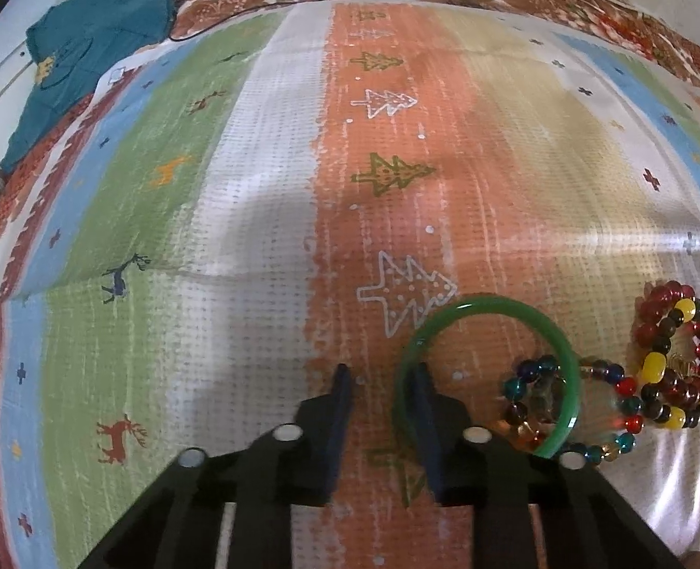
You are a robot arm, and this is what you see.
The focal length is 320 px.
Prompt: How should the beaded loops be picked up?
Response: Pinch them gently and lift slowly so the beads don't snag or come loose.

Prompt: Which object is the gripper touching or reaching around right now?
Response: The green ring

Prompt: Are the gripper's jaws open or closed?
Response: Open

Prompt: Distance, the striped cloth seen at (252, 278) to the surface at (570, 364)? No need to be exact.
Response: ~138 millimetres

